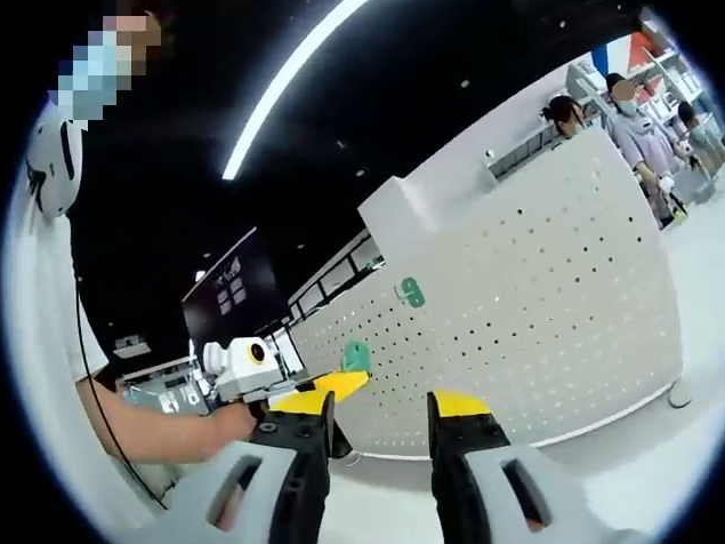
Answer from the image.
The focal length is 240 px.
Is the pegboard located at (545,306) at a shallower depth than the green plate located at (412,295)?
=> yes
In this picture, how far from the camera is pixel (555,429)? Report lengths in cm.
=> 20.7
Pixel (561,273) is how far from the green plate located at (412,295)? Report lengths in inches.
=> 8.1
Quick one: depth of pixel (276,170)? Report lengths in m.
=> 2.268
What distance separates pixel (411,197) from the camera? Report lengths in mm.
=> 2871
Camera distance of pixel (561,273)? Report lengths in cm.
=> 20.8
